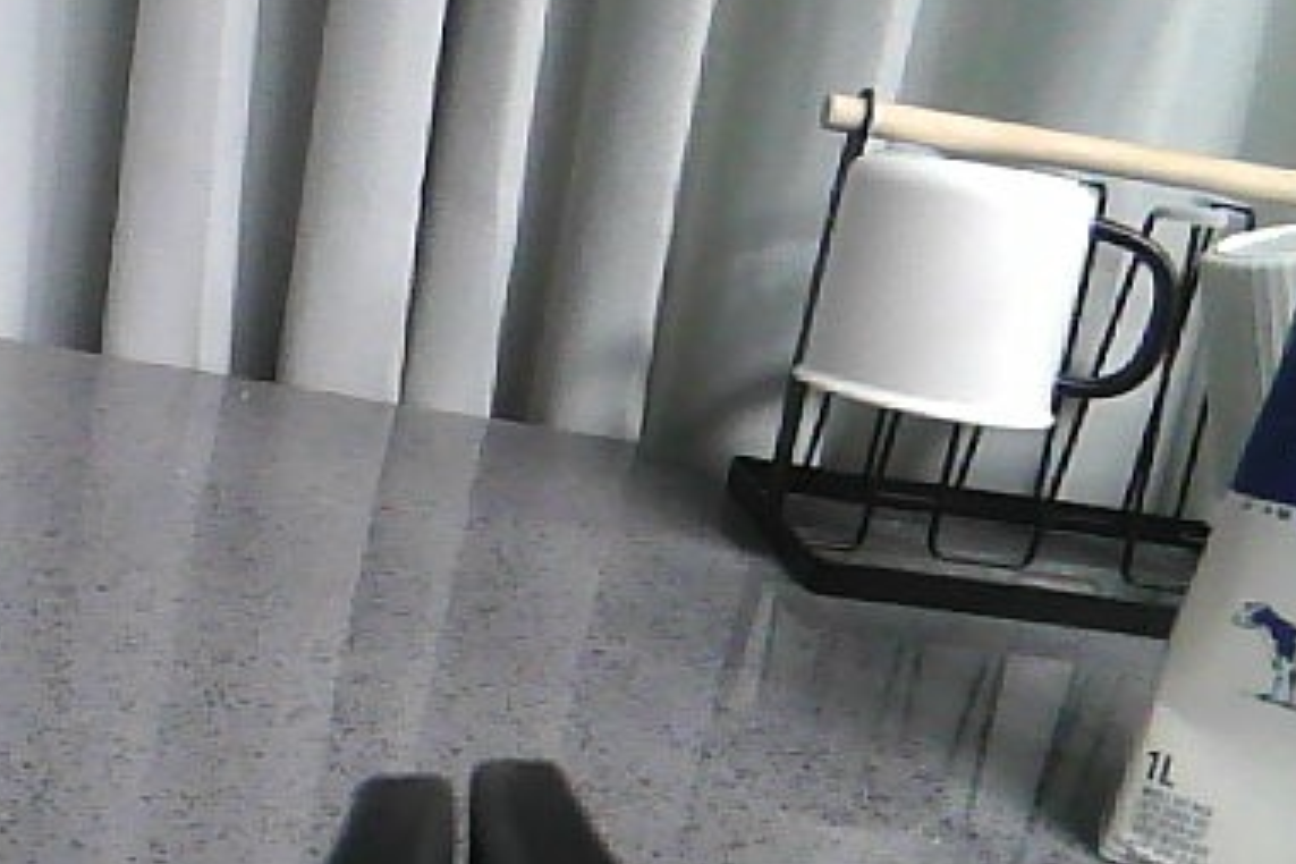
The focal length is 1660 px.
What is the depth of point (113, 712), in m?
0.435
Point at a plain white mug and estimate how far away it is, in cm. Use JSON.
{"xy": [954, 263], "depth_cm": 58.7}
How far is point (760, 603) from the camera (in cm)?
61.2
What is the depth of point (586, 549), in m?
0.638
